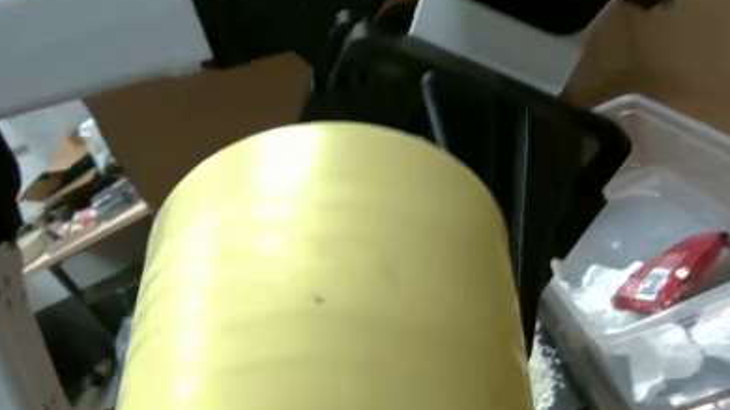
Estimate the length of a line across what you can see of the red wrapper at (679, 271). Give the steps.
Physical size ≈ 10.8 cm
Opposite edges: (620, 309), (729, 240)
Size in pixels = sqrt((729 - 620)^2 + (309 - 240)^2) = 129 px
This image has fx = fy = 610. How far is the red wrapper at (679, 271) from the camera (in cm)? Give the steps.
Depth = focal length * physical size / size in pixels = 610 * 10.8 / 129 = 51.1 cm
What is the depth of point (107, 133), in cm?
91.1
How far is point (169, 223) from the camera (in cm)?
10.4
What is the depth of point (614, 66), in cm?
89.6
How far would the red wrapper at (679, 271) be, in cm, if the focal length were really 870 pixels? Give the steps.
Depth = focal length * physical size / size in pixels = 870 * 10.8 / 129 = 72.8 cm
